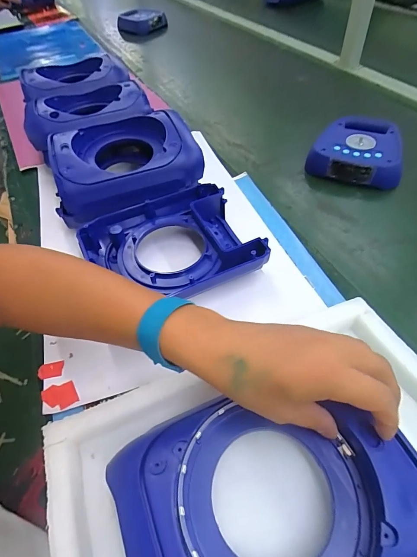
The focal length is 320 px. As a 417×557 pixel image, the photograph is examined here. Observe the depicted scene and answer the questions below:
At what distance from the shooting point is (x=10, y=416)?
1.07m

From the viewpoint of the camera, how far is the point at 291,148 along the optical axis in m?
1.11

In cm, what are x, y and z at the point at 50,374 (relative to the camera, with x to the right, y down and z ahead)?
(-18.1, 11.0, 36.4)

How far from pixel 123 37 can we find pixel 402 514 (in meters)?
1.67

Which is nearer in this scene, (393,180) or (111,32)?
(393,180)

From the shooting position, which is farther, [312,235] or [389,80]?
[389,80]

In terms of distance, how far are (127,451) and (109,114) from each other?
21.07 inches

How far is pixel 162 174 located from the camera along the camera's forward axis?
0.48m

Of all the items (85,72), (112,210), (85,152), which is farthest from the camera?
(85,72)

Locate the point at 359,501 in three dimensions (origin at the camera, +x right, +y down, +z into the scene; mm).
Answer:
(116, 171, 244)

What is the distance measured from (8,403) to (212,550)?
1144 millimetres

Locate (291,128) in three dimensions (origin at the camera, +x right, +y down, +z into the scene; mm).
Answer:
(288, -518, 1099)

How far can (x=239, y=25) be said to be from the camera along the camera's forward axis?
1.40 m

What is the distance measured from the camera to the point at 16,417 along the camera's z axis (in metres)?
1.07

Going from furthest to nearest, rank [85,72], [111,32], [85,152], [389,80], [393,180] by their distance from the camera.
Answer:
[111,32]
[389,80]
[85,72]
[393,180]
[85,152]

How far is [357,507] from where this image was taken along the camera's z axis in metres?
0.24

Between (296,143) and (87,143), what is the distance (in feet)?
2.62

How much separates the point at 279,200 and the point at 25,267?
1.443 ft

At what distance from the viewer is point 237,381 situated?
0.22 meters

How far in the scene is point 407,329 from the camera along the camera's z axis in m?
0.40

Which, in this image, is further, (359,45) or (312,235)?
(359,45)

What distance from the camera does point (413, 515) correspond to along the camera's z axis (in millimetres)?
219

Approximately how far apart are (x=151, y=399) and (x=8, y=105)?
110.5cm
